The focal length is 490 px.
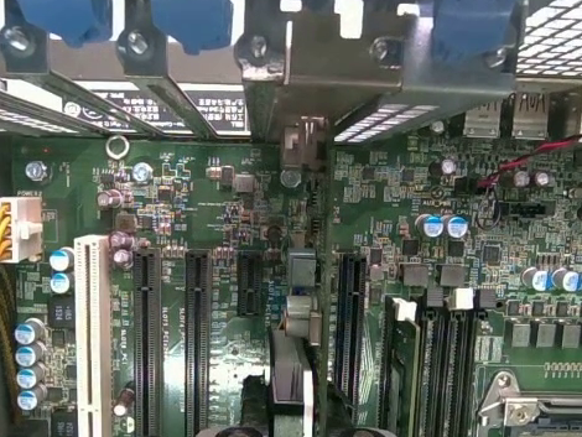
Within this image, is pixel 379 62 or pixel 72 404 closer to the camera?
pixel 379 62

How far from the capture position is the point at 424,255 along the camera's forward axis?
200 millimetres

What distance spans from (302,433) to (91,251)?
106 mm

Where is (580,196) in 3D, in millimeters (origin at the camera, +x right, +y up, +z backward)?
(116, 9, -201)

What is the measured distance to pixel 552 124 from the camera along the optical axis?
18.5 centimetres

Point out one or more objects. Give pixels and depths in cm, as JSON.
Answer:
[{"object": "gpu", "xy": [292, 427], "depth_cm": 12.2}]

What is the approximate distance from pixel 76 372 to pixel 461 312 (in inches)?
6.19

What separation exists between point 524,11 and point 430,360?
149 mm

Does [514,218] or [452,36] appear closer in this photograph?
[452,36]

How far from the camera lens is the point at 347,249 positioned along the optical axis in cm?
19.8

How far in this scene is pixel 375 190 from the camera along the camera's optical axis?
0.197 metres

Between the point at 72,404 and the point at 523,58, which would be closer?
the point at 523,58

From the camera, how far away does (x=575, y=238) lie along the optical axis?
0.667 feet

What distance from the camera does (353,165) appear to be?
0.643 ft

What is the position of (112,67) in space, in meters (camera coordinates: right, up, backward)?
(-0.033, 0.027, -0.088)

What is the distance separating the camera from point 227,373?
19.7 centimetres

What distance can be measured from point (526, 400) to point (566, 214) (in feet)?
0.257

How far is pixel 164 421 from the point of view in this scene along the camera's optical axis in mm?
196
